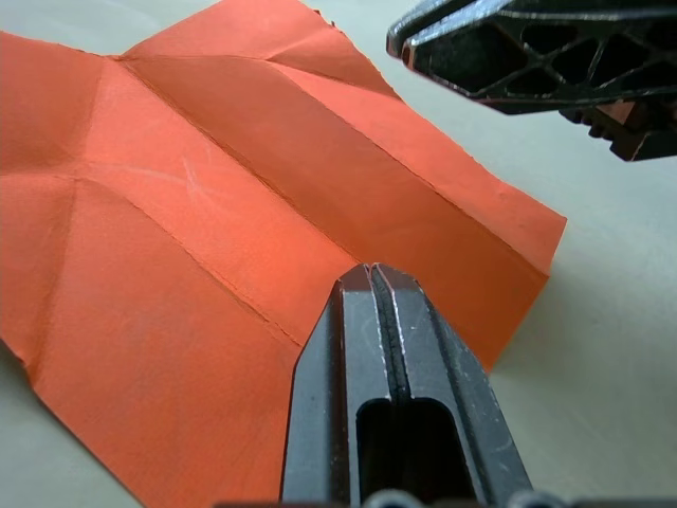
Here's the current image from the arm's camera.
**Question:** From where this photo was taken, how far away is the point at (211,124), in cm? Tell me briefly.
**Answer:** The camera is separated from the point at (211,124) by 12.9 cm.

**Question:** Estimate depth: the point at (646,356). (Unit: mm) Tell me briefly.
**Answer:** The point at (646,356) sits 130 mm from the camera.

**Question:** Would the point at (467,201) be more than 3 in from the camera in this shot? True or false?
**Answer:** True.

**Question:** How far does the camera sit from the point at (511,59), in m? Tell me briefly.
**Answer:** From the lens, the point at (511,59) is about 0.086 m away.

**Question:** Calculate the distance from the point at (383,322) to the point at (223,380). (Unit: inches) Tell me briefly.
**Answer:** Straight-line distance, the point at (383,322) to the point at (223,380): 1.4 in.

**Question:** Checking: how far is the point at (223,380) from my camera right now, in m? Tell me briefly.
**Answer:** From the lens, the point at (223,380) is about 0.084 m away.

